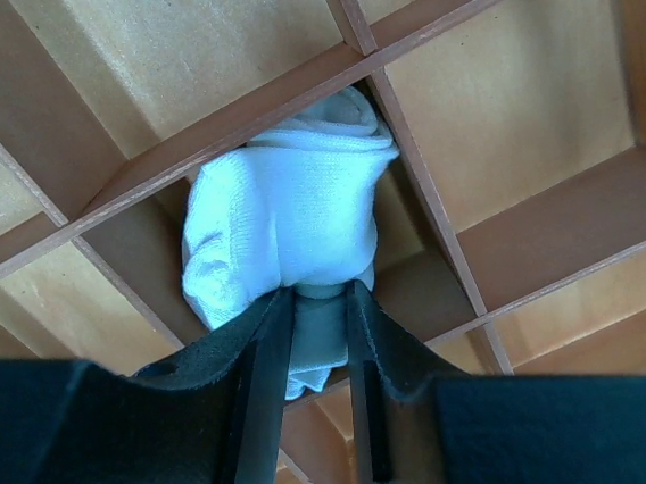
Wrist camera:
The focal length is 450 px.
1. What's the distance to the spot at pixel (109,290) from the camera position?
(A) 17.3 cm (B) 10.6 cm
A
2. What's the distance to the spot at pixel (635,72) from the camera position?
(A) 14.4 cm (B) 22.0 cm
A
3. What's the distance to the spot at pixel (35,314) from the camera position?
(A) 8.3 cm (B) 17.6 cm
B
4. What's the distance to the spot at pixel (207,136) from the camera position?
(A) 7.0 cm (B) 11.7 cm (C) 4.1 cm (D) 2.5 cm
B
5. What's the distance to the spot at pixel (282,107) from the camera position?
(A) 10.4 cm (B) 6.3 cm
A
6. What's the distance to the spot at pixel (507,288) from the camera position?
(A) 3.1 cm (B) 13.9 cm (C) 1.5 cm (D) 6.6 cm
B
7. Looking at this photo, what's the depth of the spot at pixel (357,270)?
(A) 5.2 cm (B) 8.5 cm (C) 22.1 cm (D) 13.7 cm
D
